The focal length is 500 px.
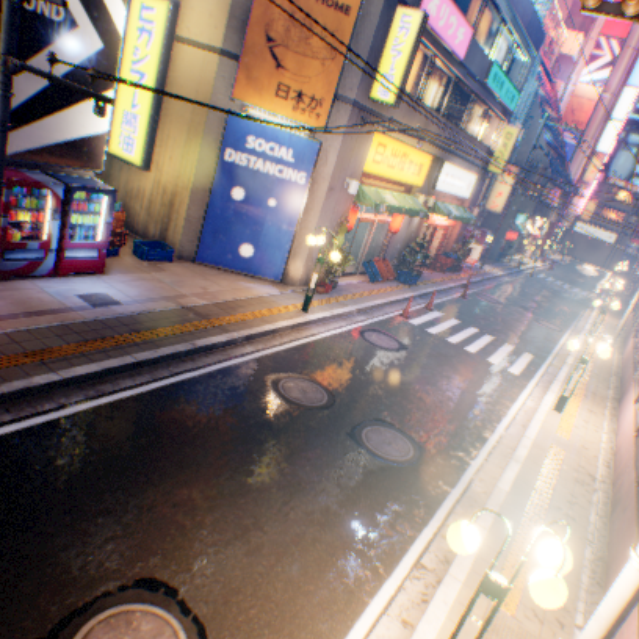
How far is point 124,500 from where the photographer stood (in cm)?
641

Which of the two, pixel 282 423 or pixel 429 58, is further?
pixel 429 58

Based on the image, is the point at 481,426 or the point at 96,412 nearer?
the point at 96,412

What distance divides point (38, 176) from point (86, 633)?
29.6ft

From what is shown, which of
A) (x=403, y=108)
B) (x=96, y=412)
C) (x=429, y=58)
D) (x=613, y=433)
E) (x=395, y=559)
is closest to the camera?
(x=395, y=559)

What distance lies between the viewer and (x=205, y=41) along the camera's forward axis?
13677 millimetres

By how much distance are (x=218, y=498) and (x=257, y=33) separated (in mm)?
11696

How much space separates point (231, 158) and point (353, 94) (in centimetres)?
393

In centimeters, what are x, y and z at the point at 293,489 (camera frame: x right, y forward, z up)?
(-37, 749, -256)

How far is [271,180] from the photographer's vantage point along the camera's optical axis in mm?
14724

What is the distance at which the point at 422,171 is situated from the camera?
2070 centimetres

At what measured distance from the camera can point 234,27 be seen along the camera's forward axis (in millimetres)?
13290

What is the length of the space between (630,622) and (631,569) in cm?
218

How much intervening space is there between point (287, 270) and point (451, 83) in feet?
37.5

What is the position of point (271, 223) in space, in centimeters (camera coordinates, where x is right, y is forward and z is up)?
(-138, 1519, 285)

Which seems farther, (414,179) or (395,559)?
(414,179)

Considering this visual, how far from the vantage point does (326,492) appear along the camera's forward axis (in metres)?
7.63

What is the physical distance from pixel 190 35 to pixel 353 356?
9676 mm

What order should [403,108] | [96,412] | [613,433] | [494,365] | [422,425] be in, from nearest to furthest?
[96,412]
[422,425]
[613,433]
[494,365]
[403,108]

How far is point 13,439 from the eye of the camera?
22.5 ft

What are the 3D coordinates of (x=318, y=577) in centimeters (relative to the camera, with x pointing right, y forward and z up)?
(1, 611, -318)

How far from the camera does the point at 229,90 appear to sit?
13829 millimetres

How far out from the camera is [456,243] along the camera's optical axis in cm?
2866
